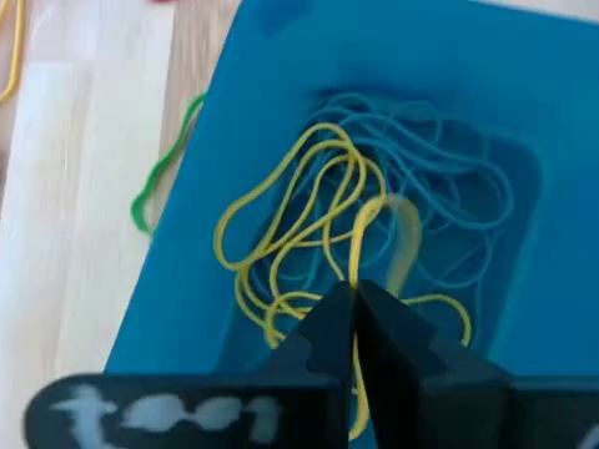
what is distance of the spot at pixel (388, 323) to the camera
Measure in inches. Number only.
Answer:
3.1
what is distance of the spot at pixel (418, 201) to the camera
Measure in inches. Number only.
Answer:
6.4
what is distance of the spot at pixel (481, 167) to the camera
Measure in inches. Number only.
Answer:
6.2
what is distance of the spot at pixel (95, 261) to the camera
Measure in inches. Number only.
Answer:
8.0
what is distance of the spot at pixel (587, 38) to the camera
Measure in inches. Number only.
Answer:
4.1
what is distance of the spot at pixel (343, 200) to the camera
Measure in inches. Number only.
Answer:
6.7
